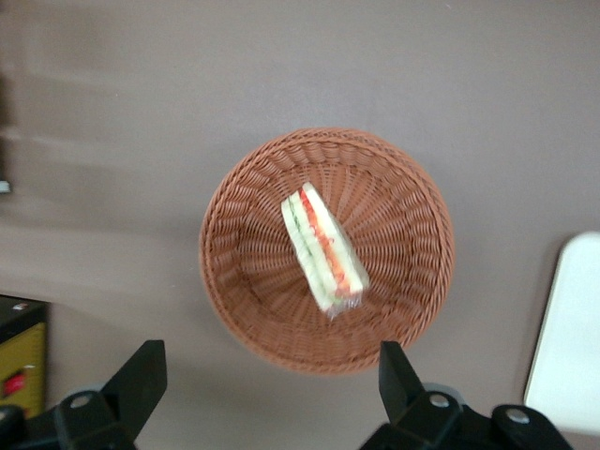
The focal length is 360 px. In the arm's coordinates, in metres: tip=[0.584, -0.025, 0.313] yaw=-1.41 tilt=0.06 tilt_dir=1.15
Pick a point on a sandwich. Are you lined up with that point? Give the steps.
Sandwich: pixel (324, 248)
Where the gripper would land: (300, 251)
Error right in the picture ≈ 0.026 m
Error up in the picture ≈ 0.004 m
Picture right, in the arm's axes = (cos(yaw), sin(yaw)) = (cos(-1.41), sin(-1.41)) = (0.160, -0.987)
Picture up, in the arm's axes = (-sin(yaw), cos(yaw)) = (0.987, 0.160)
Move = error right × picture right + error up × picture up = 0.026 × (0.160, -0.987) + 0.004 × (0.987, 0.160) = (0.008, -0.025) m
Target = tip + move = (0.584, -0.025) + (0.008, -0.025) = (0.592, -0.050) m
Length of the move = √(0.008² + (-0.025)²) = 0.026 m
Lined up (within 0.02 m)? 0.026 ≥ 0.02, so no
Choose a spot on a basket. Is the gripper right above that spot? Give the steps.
Basket: pixel (234, 281)
Where the gripper would land: (300, 251)
Error right in the picture ≈ -0.086 m
Error up in the picture ≈ -0.052 m
Picture right, in the arm's axes = (cos(yaw), sin(yaw)) = (cos(-1.41), sin(-1.41)) = (0.160, -0.987)
Picture up, in the arm's axes = (-sin(yaw), cos(yaw)) = (0.987, 0.160)
Move = error right × picture right + error up × picture up = -0.086 × (0.160, -0.987) + (-0.052) × (0.987, 0.160) = (-0.065, 0.077) m
Target = tip + move = (0.584, -0.025) + (-0.065, 0.077) = (0.519, 0.052) m
Length of the move = √((-0.065)² + 0.077²) = 0.101 m
Lined up (within 0.02 m)? 0.101 ≥ 0.02, so no
